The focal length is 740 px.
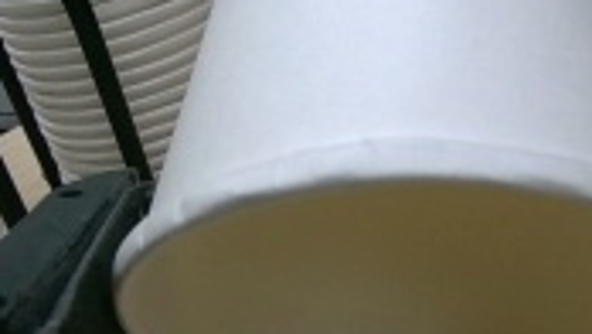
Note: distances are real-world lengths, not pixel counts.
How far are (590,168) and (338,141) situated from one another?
2.5 cm

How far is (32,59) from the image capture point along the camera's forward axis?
224 millimetres

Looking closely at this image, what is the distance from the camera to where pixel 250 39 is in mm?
89

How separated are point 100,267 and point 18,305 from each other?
0.012 metres

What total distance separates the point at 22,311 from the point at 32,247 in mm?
11

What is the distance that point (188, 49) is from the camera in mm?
230

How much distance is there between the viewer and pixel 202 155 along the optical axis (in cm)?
8.1

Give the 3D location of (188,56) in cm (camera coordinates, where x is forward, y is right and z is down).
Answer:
(23.0, -3.3, -3.4)

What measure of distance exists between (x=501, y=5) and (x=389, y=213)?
2.9 cm

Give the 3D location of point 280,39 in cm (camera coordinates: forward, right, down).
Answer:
(8.5, -0.2, -1.5)

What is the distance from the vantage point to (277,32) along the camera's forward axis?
8.6 cm

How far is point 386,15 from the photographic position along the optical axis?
0.081 metres

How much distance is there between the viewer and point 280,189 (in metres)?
0.070

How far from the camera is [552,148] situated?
0.070m

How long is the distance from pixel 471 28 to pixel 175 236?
0.126 feet

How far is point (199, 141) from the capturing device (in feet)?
0.273

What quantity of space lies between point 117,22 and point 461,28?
0.515 feet

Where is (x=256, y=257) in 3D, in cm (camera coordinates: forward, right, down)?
(8.0, -0.4, 1.0)
